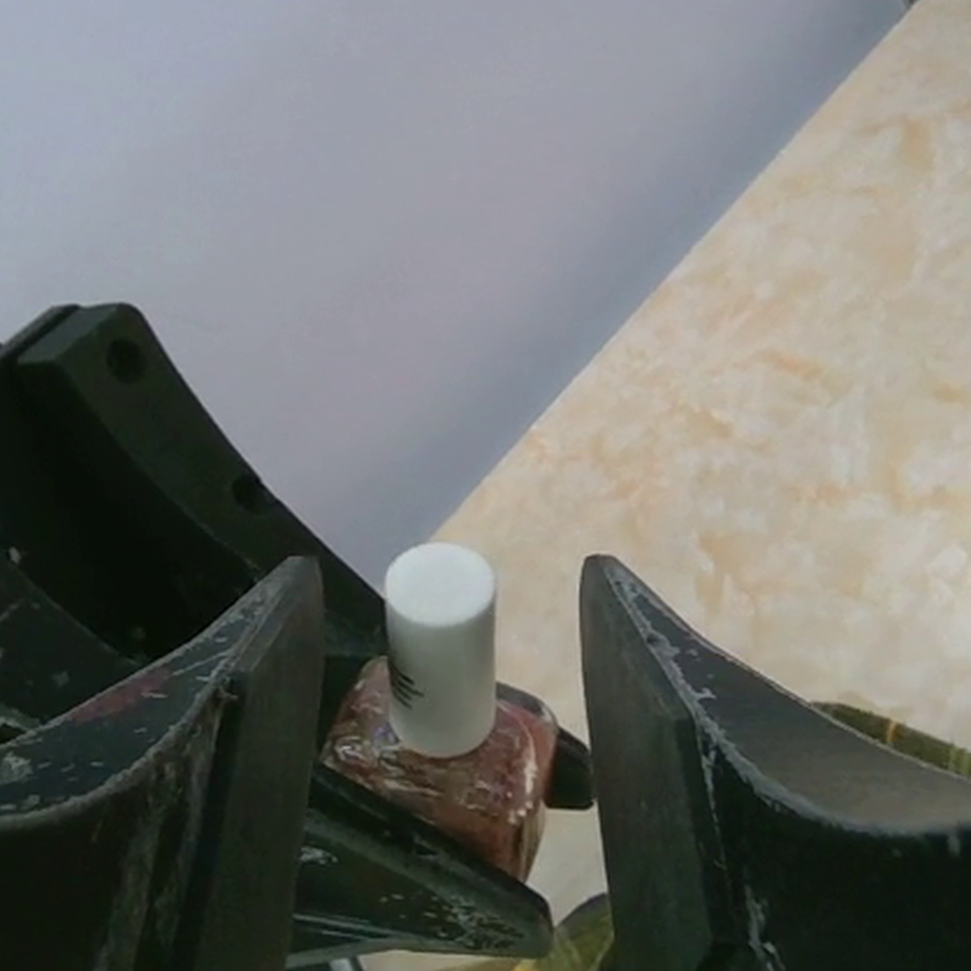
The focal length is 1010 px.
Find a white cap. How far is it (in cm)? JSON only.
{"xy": [434, 580], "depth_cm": 13.7}
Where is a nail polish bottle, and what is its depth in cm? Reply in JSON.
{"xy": [441, 745], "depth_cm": 15.2}
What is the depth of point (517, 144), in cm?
67.2
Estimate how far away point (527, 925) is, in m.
0.15
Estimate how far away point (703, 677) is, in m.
0.10
